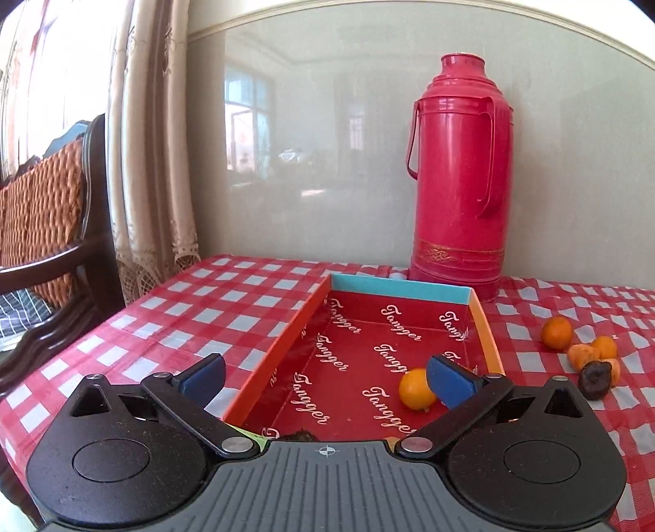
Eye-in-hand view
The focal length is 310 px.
How far back from the lens is the spot at pixel (405, 270)?
(1) 72.7 cm (2) 51.6 cm (3) 102.5 cm
-> 2
distance camera the spot at pixel (563, 138)
(1) 80.4 cm (2) 39.2 cm
-> 2
What's farther from the viewpoint: the spot at pixel (396, 156) or the spot at pixel (274, 426)?
(1) the spot at pixel (396, 156) (2) the spot at pixel (274, 426)
-> 1
Is the spot at pixel (237, 324) less than 70 cm away from where the picture was taken?
(1) Yes (2) No
-> 1
How far away does the spot at pixel (518, 95) sit from the point where this was shot?
(1) 19.5 cm (2) 39.3 cm
-> 2
